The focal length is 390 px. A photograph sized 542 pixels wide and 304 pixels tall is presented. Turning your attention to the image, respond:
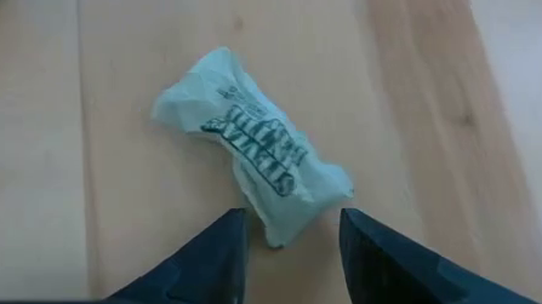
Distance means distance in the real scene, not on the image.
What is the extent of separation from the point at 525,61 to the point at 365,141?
6.3 centimetres

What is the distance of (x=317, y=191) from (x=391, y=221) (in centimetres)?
2.5

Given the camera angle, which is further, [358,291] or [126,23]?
[126,23]

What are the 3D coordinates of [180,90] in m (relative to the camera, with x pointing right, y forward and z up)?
(-0.024, 0.104, 0.016)

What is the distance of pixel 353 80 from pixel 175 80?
52mm

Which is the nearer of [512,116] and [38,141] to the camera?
[38,141]

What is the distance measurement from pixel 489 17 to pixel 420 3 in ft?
0.079

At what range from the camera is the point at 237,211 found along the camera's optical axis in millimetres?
102

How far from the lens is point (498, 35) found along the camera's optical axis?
0.130 meters

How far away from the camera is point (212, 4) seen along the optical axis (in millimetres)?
119

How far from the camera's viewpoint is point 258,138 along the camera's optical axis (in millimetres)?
100

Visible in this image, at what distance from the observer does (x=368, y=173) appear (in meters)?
0.111

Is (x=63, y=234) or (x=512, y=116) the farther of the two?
(x=512, y=116)

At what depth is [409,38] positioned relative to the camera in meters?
0.125

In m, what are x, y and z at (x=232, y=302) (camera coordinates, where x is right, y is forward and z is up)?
(-0.009, 0.086, -0.034)

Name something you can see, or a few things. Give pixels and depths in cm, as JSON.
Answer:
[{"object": "crumpled pale green Stevia sachet", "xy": [256, 145], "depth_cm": 10.0}]

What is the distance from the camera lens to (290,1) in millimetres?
123

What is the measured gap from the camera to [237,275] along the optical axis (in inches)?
3.49
